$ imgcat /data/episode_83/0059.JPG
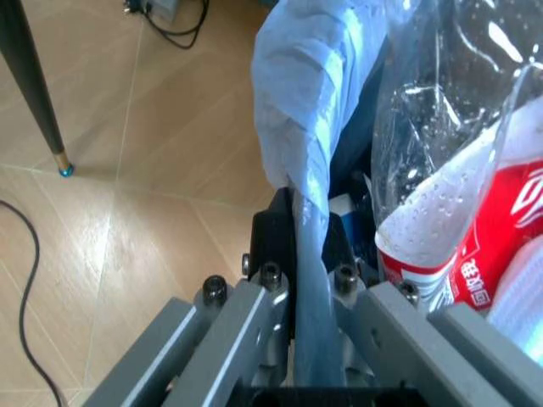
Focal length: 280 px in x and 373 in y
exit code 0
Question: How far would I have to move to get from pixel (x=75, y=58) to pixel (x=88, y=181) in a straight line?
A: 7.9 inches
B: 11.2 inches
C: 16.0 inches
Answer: B

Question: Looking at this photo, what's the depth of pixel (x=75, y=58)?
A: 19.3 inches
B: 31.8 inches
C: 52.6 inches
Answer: B

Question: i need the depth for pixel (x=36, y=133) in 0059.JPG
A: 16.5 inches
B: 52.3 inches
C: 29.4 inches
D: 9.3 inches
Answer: C

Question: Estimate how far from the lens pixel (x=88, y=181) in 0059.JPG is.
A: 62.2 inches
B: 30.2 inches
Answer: B

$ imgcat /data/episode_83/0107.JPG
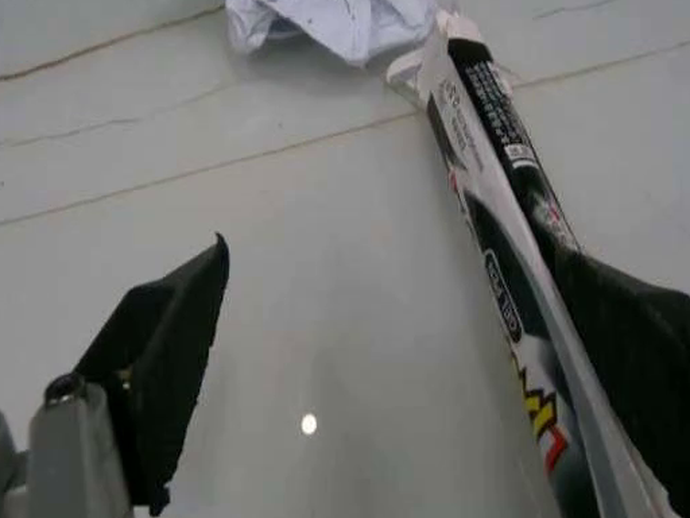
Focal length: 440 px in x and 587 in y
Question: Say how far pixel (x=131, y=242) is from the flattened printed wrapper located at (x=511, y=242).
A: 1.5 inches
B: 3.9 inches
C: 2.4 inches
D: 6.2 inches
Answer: D

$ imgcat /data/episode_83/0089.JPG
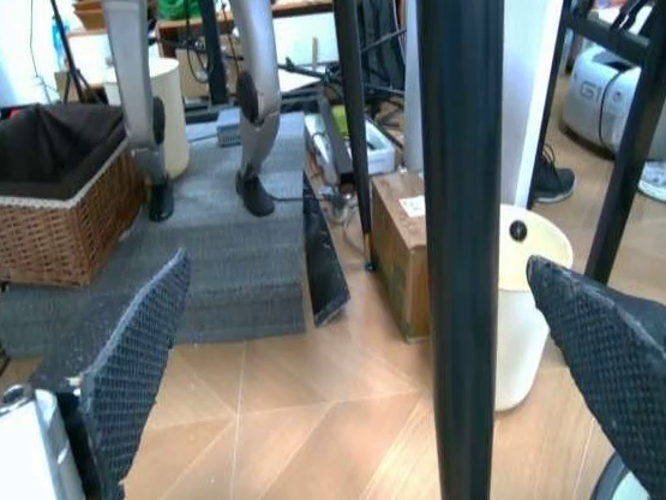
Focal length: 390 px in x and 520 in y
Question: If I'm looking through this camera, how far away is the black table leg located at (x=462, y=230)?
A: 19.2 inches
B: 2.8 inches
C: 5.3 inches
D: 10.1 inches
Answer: D

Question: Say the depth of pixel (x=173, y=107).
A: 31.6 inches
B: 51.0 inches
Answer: B

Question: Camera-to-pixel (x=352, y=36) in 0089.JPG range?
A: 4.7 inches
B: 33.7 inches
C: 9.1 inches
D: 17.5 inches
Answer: B

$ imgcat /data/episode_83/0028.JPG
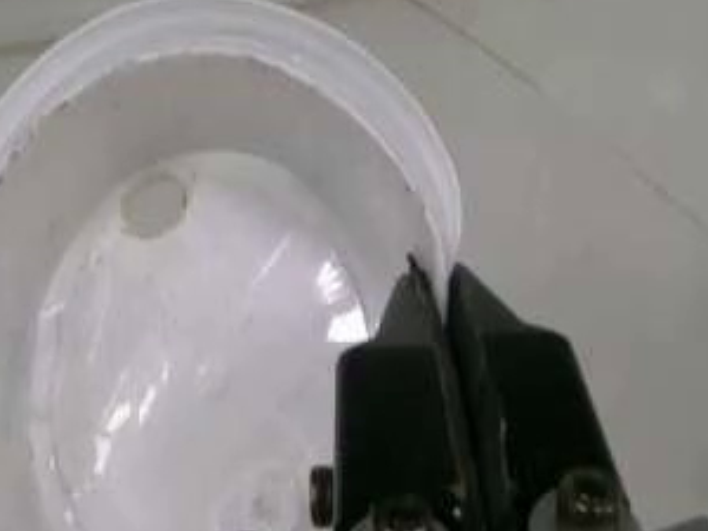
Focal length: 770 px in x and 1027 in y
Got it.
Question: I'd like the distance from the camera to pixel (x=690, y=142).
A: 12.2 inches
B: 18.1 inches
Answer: A

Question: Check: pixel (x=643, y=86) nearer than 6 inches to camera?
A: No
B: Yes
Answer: A

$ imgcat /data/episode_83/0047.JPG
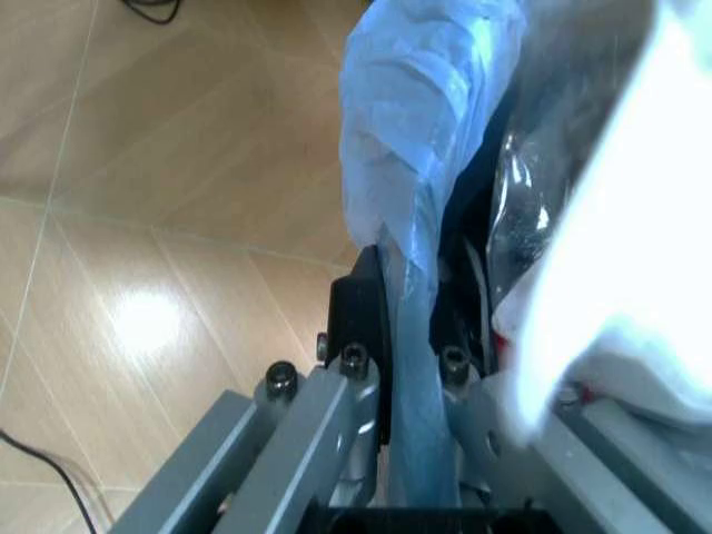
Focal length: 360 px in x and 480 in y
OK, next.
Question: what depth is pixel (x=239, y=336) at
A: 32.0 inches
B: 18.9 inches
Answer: A

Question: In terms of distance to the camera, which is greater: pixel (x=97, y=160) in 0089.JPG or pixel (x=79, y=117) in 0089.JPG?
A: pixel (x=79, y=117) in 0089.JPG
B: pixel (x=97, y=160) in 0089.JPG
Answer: A

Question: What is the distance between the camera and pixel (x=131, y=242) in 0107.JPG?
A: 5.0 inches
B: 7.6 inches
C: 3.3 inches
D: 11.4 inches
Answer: B

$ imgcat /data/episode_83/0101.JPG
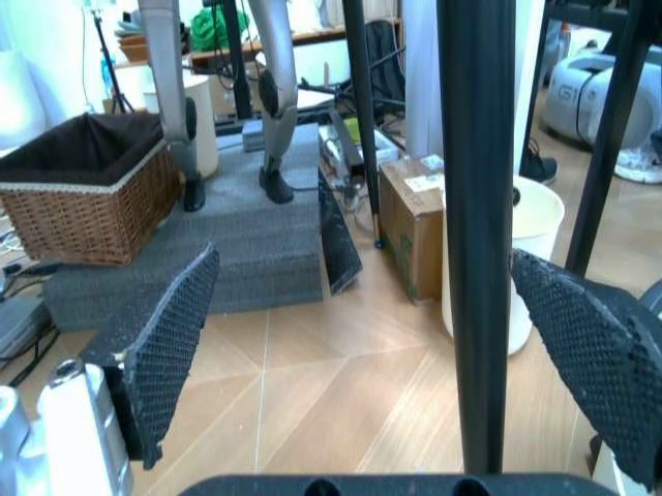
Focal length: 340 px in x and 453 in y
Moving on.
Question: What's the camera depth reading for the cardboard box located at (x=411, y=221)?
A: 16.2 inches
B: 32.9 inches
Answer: B

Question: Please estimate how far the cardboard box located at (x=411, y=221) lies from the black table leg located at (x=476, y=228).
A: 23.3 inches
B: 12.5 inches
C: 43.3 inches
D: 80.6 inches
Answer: A

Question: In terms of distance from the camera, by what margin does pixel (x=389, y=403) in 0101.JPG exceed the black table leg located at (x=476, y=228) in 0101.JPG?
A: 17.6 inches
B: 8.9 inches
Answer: A

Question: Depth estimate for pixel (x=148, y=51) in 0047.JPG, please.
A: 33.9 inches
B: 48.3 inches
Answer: A

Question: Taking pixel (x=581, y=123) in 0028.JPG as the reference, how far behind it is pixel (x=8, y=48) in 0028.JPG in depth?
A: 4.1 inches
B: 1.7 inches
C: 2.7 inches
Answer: A

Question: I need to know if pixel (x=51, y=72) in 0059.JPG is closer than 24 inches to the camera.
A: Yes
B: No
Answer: B

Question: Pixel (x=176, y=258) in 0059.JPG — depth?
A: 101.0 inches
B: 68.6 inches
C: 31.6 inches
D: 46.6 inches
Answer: C

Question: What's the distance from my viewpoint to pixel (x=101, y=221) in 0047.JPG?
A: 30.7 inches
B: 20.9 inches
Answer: A

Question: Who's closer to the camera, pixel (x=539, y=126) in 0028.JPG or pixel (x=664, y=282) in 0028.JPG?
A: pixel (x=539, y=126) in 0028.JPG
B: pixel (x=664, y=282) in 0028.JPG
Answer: B

